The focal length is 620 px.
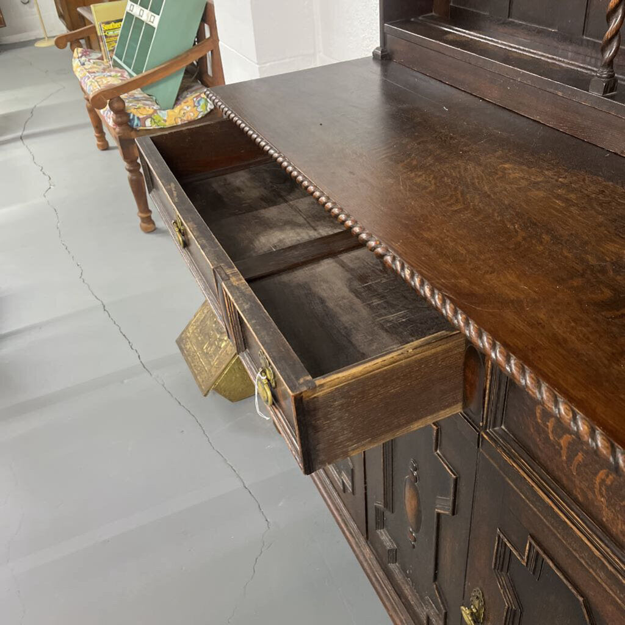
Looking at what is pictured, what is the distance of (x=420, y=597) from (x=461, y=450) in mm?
462

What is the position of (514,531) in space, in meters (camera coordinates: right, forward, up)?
(0.25, 0.76, -0.27)

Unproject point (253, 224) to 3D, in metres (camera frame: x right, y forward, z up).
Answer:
(-0.11, 1.20, 0.17)

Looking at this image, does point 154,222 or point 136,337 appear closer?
point 136,337

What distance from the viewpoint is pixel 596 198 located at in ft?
2.48

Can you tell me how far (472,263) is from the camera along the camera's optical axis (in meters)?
0.68

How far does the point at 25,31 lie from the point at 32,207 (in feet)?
14.8

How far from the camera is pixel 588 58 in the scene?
954 millimetres

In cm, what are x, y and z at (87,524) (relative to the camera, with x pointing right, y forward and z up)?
(-56, 152, -52)

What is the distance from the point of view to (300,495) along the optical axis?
1.56 meters

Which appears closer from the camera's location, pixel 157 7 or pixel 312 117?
pixel 312 117

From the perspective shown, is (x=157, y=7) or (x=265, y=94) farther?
(x=157, y=7)

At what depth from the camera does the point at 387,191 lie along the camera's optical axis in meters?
0.84

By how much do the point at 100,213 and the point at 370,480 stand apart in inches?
90.2

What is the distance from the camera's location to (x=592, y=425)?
48 cm

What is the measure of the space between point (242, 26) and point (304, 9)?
0.23 meters

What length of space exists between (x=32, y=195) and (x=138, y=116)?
1.02m

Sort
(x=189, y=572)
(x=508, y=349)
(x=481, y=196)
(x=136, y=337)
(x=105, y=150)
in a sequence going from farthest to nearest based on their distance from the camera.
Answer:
(x=105, y=150), (x=136, y=337), (x=189, y=572), (x=481, y=196), (x=508, y=349)

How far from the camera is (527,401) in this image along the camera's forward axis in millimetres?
648

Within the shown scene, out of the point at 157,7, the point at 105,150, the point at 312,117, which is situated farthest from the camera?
the point at 105,150

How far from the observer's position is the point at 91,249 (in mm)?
2703

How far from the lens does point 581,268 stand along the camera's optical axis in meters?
0.64

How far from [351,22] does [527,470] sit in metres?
1.45
